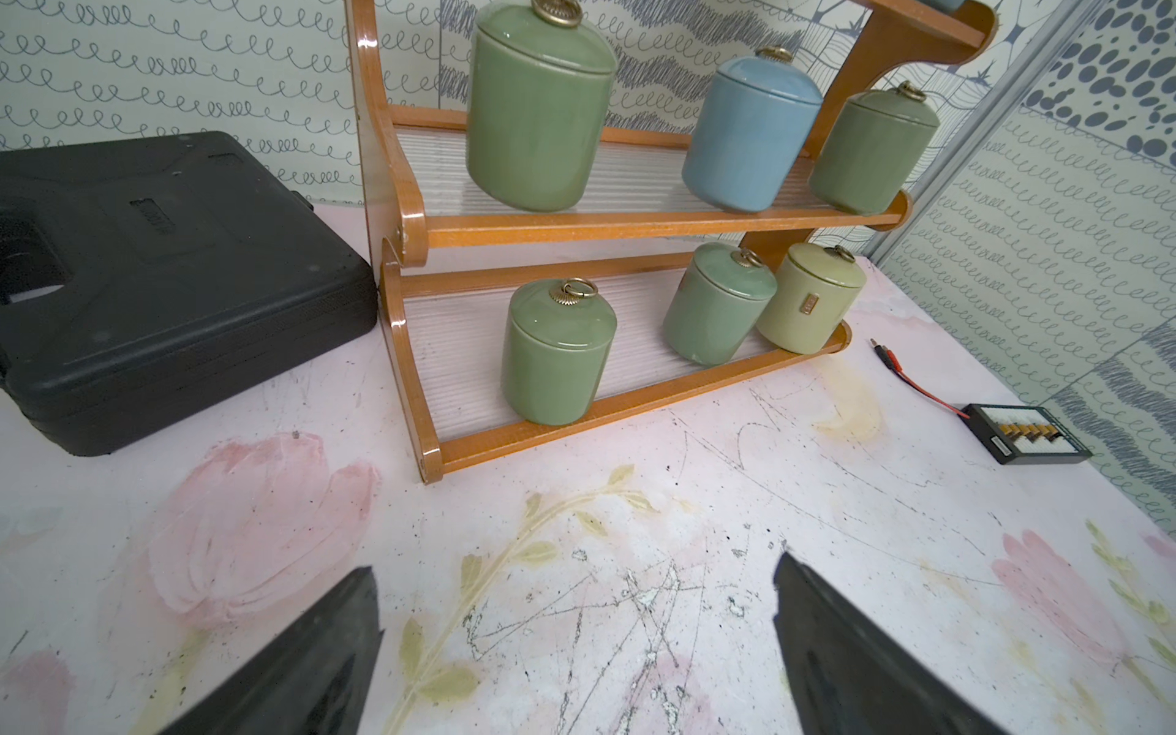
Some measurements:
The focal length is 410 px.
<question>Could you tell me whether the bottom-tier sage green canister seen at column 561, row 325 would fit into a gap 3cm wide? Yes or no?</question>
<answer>no</answer>
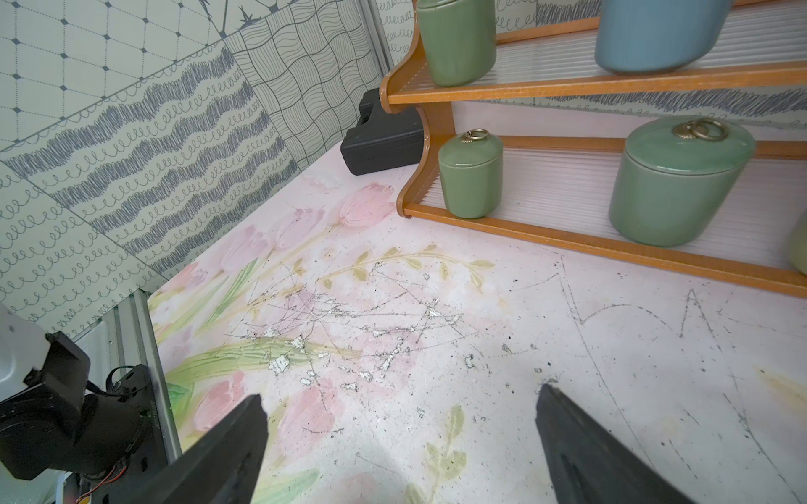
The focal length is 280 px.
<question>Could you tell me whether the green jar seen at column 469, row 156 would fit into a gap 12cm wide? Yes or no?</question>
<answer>yes</answer>
